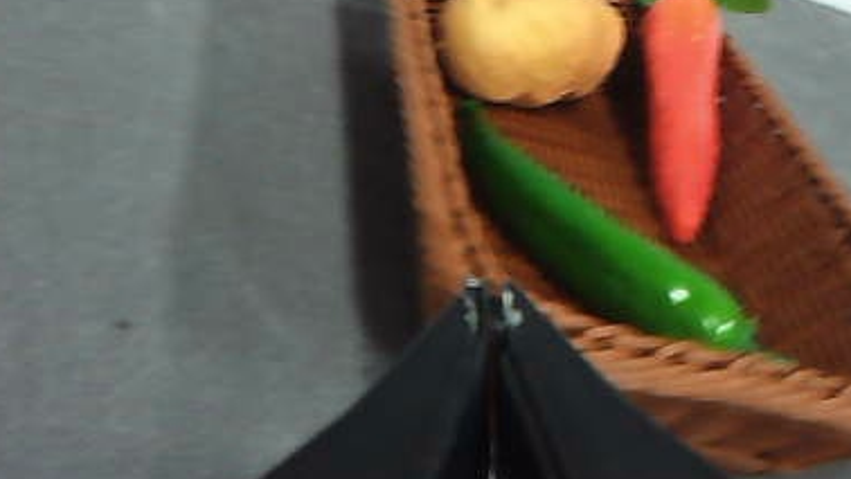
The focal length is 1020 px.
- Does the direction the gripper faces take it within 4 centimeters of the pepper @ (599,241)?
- no
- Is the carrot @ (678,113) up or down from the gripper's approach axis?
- In gripper coordinates, the vertical direction toward the carrot @ (678,113) is down.
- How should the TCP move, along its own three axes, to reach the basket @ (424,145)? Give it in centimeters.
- It's 2.1 centimeters left, 4.7 centimeters down and 17.4 centimeters forward.
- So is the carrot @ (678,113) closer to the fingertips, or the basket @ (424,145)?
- The basket is closer.
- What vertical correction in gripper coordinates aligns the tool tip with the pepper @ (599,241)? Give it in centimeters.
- You'd move 9.5 centimeters down.
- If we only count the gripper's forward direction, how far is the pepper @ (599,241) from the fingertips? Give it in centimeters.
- 20.1 centimeters.
